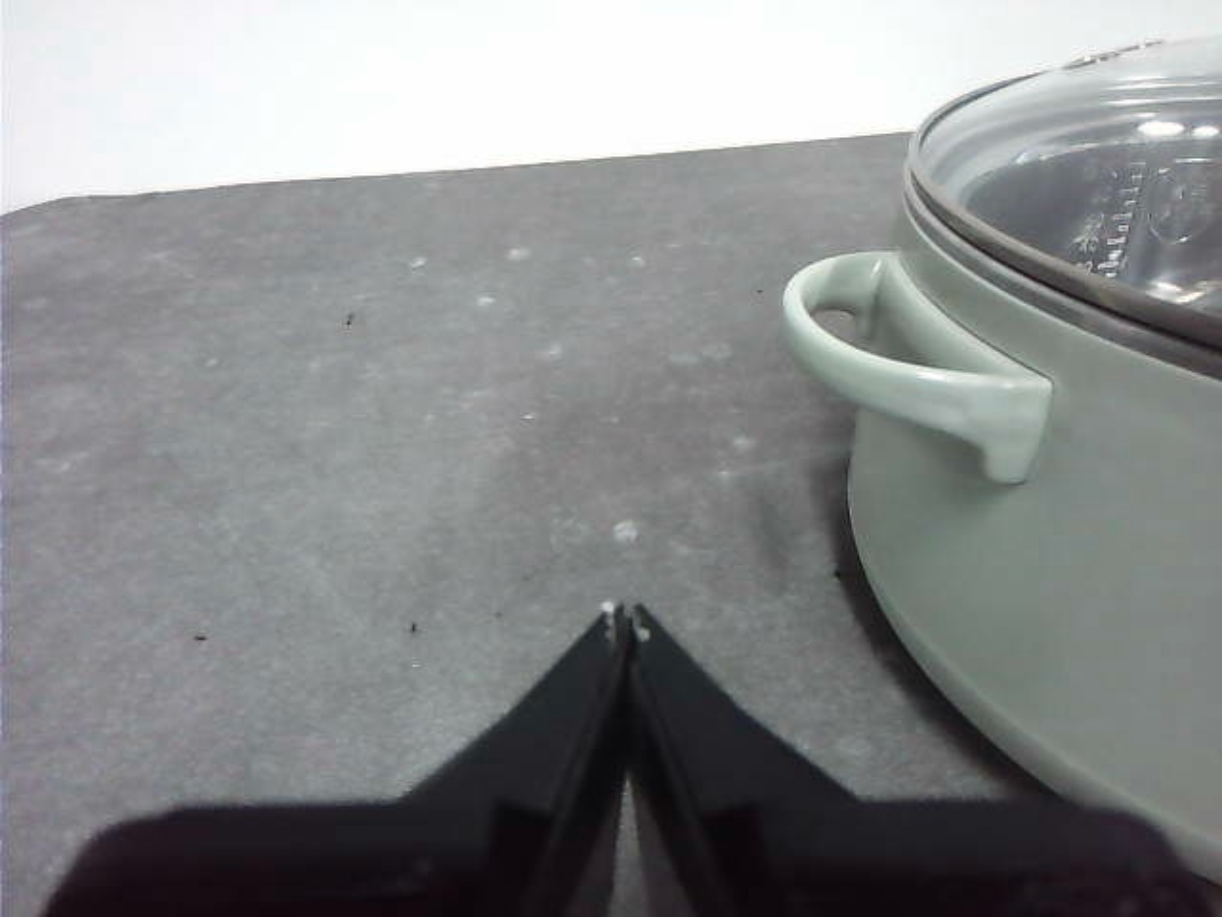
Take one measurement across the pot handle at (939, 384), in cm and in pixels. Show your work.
True size ~ 7.3 cm
Edge pixels: (800, 271), (1032, 460)
Size in pixels = sqrt((1032 - 800)**2 + (460 - 271)**2) = 299 px
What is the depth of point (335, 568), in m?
0.329
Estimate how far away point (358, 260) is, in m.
0.587
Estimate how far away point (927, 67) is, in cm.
73.5
